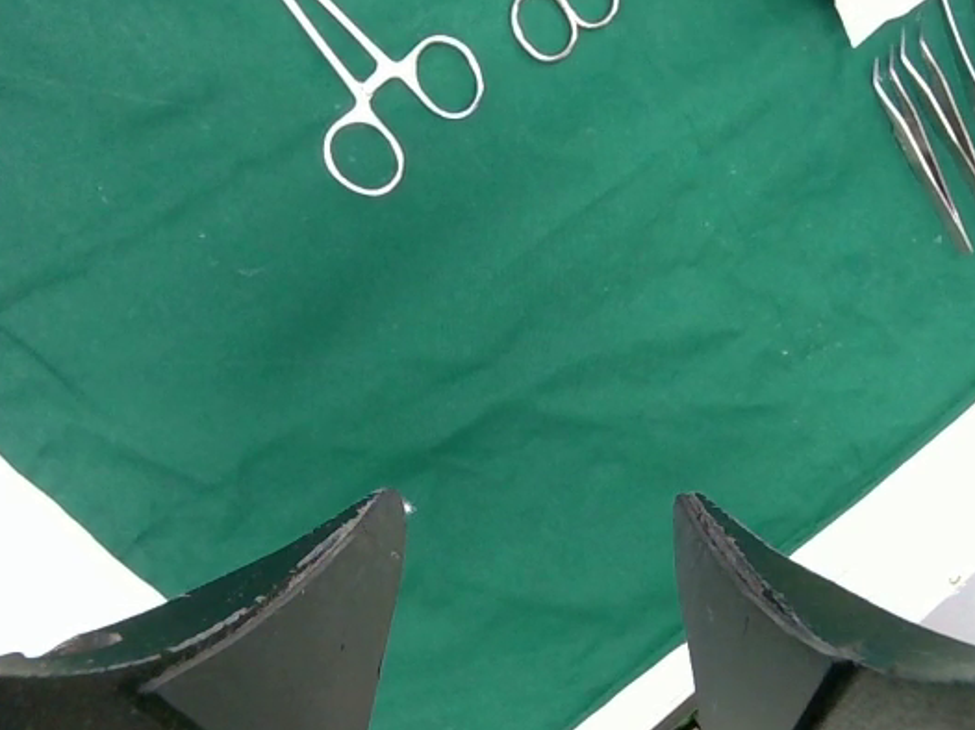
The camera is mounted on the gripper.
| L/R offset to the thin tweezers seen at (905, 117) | right by 169 millimetres |
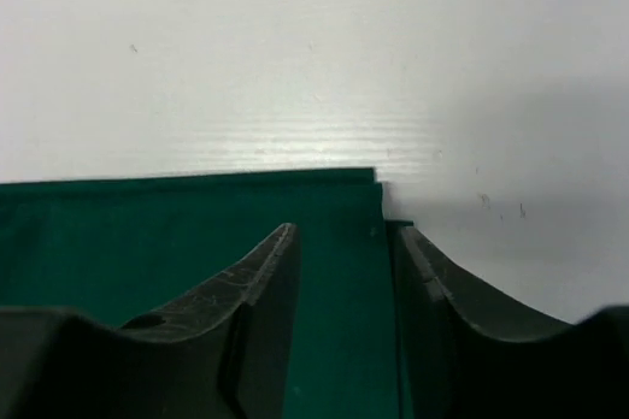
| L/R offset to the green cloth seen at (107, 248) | left by 116 millimetres |
